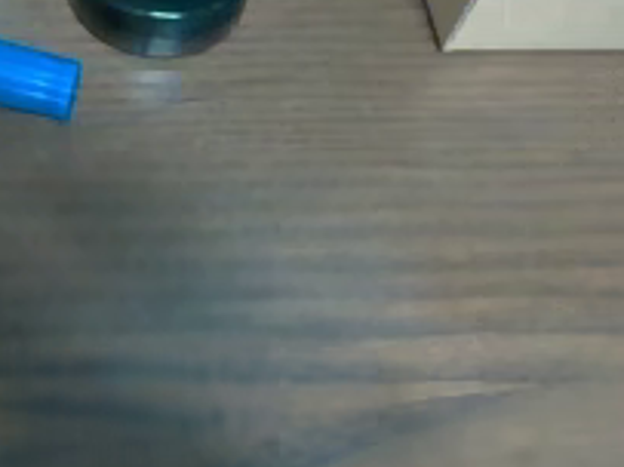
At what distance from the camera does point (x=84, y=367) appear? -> Point (x=84, y=367) sits 8.2 inches from the camera.
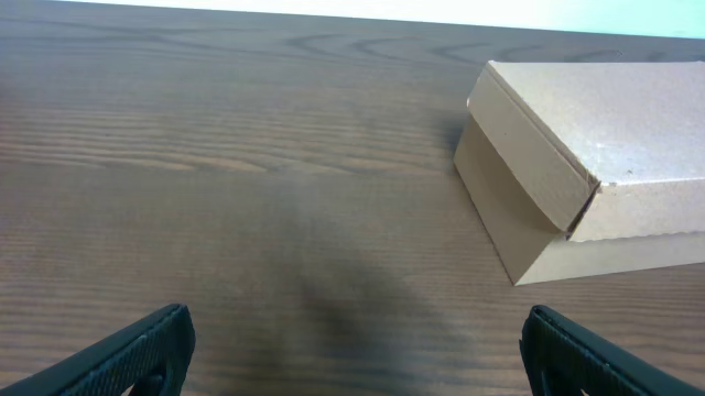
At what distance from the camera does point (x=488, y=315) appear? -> Point (x=488, y=315) sits 9.4 inches from the camera.
